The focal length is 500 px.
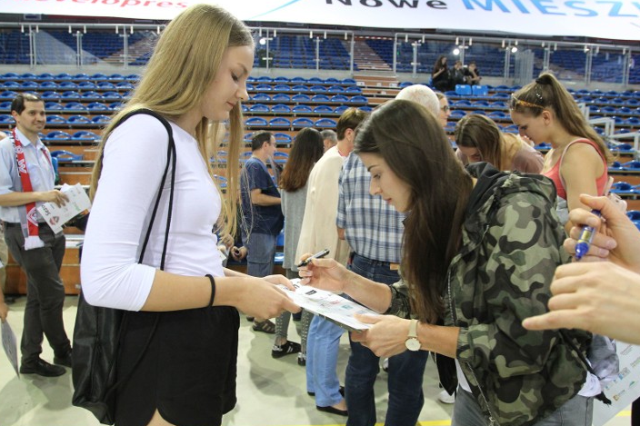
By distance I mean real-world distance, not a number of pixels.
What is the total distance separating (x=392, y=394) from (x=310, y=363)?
0.98 metres

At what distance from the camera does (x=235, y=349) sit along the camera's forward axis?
3.97ft

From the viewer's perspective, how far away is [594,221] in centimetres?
97

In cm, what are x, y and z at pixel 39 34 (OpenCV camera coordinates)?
(-750, -478, 1338)

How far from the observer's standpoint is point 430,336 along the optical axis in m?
1.19

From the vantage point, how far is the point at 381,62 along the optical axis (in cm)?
1474

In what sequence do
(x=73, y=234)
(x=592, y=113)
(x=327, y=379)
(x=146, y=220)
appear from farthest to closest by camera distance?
(x=592, y=113)
(x=73, y=234)
(x=327, y=379)
(x=146, y=220)

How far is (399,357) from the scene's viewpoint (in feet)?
7.38

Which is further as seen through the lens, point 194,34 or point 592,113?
point 592,113

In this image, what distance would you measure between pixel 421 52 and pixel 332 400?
1344 cm

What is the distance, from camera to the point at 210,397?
1.12 metres

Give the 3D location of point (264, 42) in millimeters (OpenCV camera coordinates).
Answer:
(-1493, -4555, 13358)

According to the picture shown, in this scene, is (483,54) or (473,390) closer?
(473,390)

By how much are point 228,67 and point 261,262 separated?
3065mm

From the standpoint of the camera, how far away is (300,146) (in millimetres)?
3705

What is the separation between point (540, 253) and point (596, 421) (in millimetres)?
860

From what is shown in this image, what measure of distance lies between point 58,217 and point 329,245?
180 centimetres

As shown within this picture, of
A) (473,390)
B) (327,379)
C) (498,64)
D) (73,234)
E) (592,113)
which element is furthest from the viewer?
(498,64)

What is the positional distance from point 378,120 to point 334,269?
55 centimetres

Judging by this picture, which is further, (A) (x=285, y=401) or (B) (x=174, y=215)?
(A) (x=285, y=401)

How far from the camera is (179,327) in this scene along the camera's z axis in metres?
1.08

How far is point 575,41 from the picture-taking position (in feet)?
51.9

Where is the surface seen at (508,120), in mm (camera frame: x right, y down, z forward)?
(4309, -2114, 11401)
